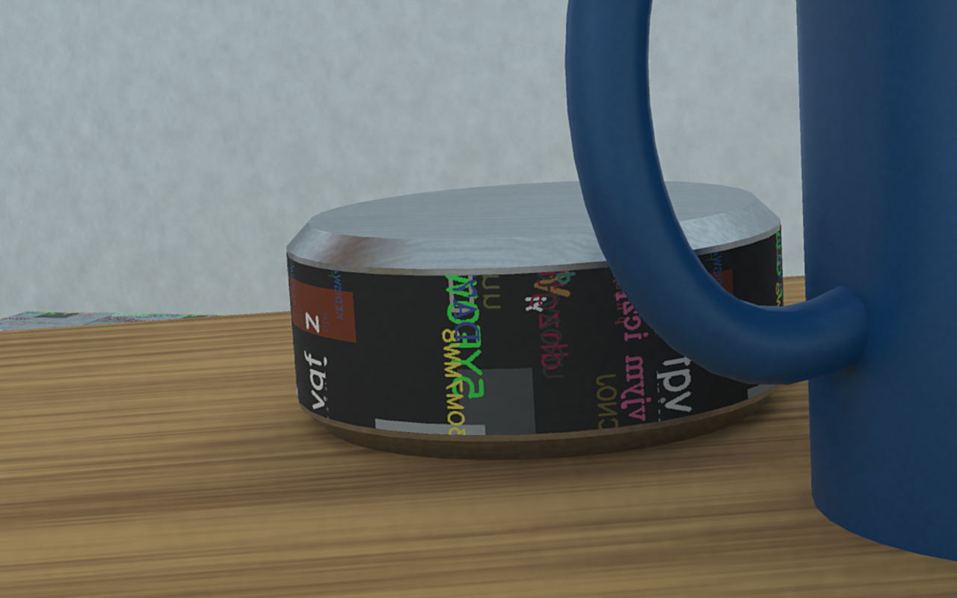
> What depth would a depth sensor at the camera report for the can at (510, 324)?
A: 45.9 centimeters
B: 28.8 centimeters
B: 28.8 centimeters
> Determine whether the spot at (345, 183) or the spot at (581, 57) is closer to the camera.
A: the spot at (581, 57)
B: the spot at (345, 183)
A: the spot at (581, 57)
> For the log: distance between the spot at (582, 442) and the can at (510, 324)?
A: 3.5 centimeters
B: 2.2 centimeters
B: 2.2 centimeters
> Compute the depth of the spot at (553, 59) in camera coordinates.
A: 232.4 centimeters
B: 396.6 centimeters
C: 136.1 centimeters
B: 396.6 centimeters
> The spot at (582, 442) or the spot at (871, 59), farther from camera?
A: the spot at (871, 59)
B: the spot at (582, 442)
B: the spot at (582, 442)
> i need the depth for the spot at (134, 371)
A: 38.5 centimeters
B: 57.6 centimeters
C: 86.2 centimeters
D: 25.7 centimeters
A: 38.5 centimeters
> Compute the depth of the spot at (237, 445) in camera coordinates.
A: 69.1 centimeters
B: 46.7 centimeters
C: 102.2 centimeters
D: 31.6 centimeters
D: 31.6 centimeters
